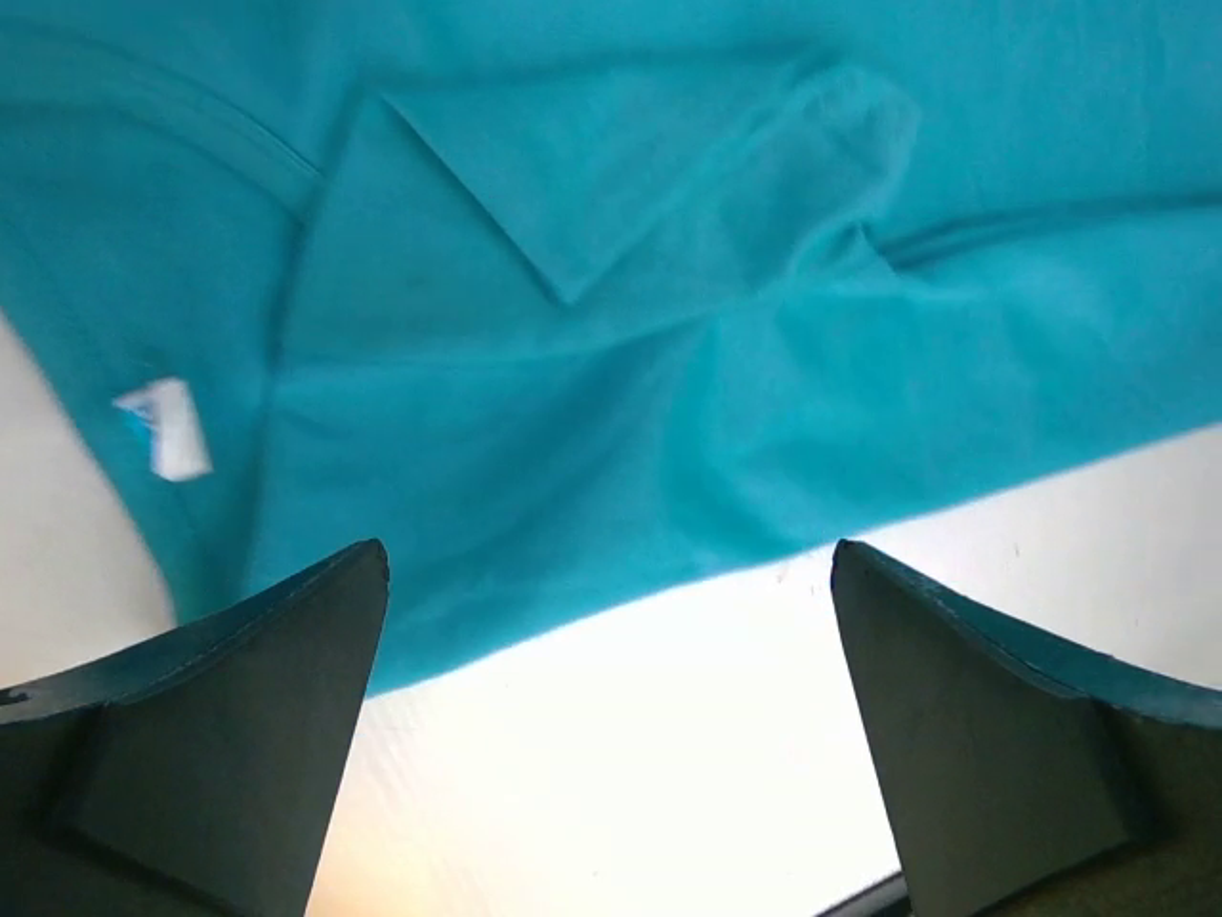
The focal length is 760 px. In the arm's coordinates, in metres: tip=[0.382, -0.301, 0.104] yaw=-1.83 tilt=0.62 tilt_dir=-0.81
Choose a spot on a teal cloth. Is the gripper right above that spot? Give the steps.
Teal cloth: pixel (592, 304)
Spot straight below the gripper: (507, 435)
Gap right in the image ≈ 0.026 m
Gap up in the image ≈ 0.037 m
Image right, in the arm's axes = (cos(yaw), sin(yaw)) = (cos(-1.83), sin(-1.83)) = (-0.256, -0.967)
Image up, in the arm's axes = (-sin(yaw), cos(yaw)) = (0.967, -0.256)
Move = gap right · image right + gap up · image up = 0.026 · (-0.256, -0.967) + 0.037 · (0.967, -0.256) = (0.029, -0.035) m
Target = tip + move = (0.382, -0.301) + (0.029, -0.035) = (0.411, -0.336) m
Distance to move = √(0.029² + (-0.035)²) = 0.045 m
Lined up (within 0.02 m)? 0.045 ≥ 0.02, so no
